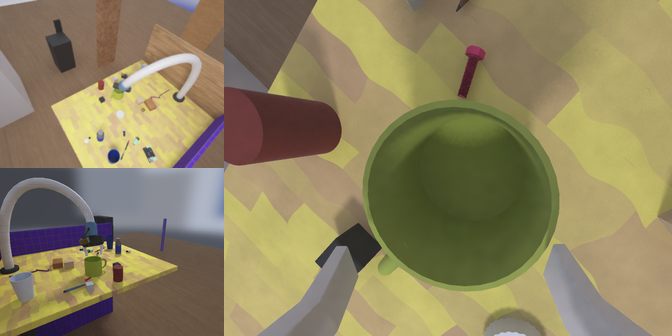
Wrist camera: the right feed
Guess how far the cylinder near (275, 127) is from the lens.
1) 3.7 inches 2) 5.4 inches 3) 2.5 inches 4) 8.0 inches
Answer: 2
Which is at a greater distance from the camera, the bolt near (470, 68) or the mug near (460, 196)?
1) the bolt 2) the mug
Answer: 2
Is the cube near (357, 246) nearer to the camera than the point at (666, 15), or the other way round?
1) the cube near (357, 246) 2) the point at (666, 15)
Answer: 2
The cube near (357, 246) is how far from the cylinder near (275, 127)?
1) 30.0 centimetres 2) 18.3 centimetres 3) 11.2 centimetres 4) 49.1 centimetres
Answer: 3
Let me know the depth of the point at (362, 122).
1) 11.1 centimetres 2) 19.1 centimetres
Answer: 2
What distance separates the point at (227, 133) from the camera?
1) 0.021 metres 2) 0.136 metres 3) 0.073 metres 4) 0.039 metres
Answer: 2
